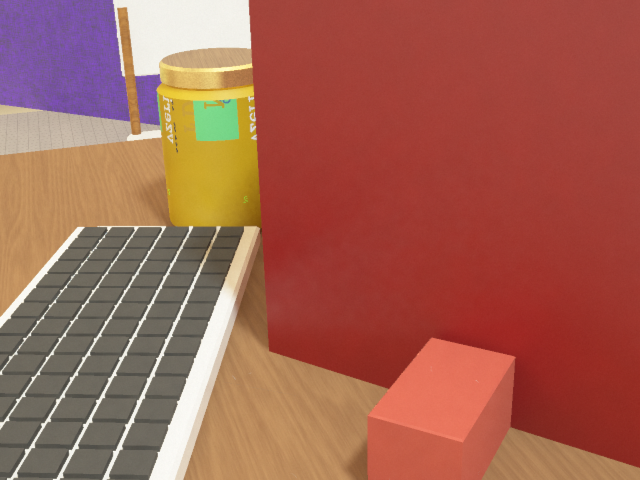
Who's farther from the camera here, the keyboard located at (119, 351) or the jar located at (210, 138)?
When the keyboard located at (119, 351) and the jar located at (210, 138) are compared by camera distance, the farther is the jar.
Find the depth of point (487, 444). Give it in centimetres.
Point (487, 444) appears at a camera distance of 35.9 cm.
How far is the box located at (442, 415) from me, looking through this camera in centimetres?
Seen from the camera, the box located at (442, 415) lies at a depth of 33.8 cm.
